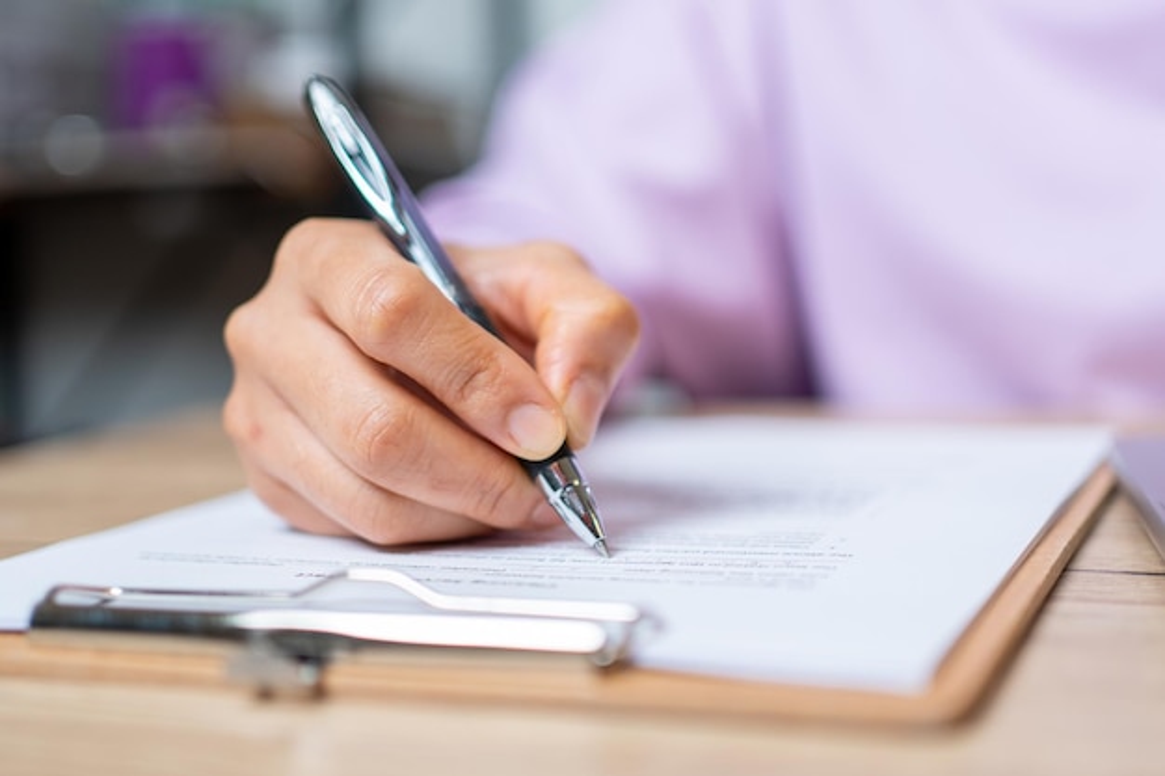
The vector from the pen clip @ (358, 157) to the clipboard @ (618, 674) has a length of 0.18 m.
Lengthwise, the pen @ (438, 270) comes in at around 0.14 m.
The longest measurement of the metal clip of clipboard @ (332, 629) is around 0.11 m.
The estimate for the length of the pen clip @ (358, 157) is 0.05 m.
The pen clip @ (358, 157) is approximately 0.01 m in width.
